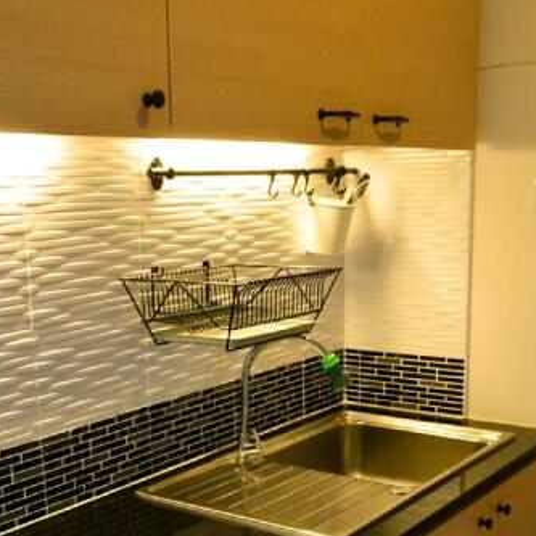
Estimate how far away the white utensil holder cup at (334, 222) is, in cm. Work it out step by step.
Opposite edges: (330, 197), (330, 256)
Physical size ≈ 14.1 cm
Apparent size = 256 − 197 = 59 px
Focal length ≈ 940 px
Distance from the camera = focal length × physical size / apparent size = 940 × 14.1 / 59 = 224.6 cm
